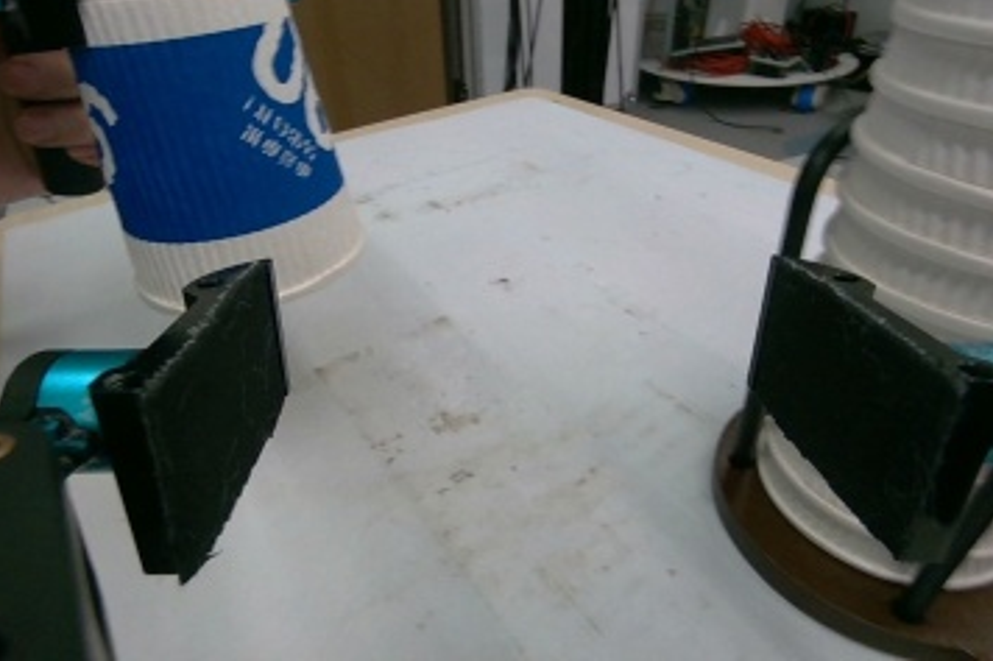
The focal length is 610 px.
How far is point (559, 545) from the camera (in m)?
0.211
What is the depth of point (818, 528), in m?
0.188
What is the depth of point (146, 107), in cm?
15.6
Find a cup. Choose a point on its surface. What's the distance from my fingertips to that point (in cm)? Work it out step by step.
Where the fingertips would meet: pixel (518, 360), depth ≈ 11.2 cm
Cup: pixel (213, 146), depth ≈ 16.2 cm
Ahead = object depth - fingertip depth = 16.2 - 11.2 = 5.0 cm
Right of the fingertips ≈ -7.8 cm
Down from the fingertips ≈ -5.4 cm
Distance = √(ahead² + right² + down²) = √(5.0² + (-7.8)² + (-5.4)²) = 10.7 cm
